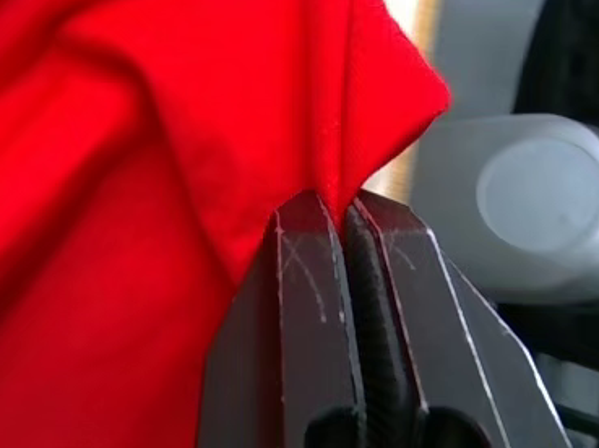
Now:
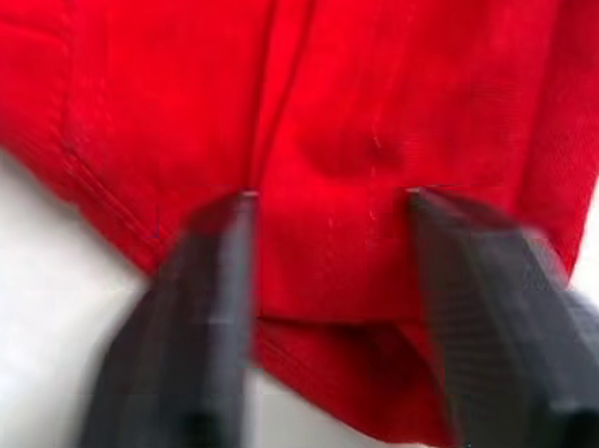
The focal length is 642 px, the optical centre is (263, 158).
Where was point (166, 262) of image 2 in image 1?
on the gripper
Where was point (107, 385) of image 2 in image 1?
on the gripper
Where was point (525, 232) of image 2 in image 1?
on the gripper
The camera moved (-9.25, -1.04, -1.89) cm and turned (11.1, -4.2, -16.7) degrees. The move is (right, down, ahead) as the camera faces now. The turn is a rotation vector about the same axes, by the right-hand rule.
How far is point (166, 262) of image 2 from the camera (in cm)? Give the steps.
In image 1: it moves with the camera, so can't triangulate
Depth: about 7.5 cm
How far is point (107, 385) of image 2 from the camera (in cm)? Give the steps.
In image 1: it moves with the camera, so can't triangulate
Depth: about 6.3 cm
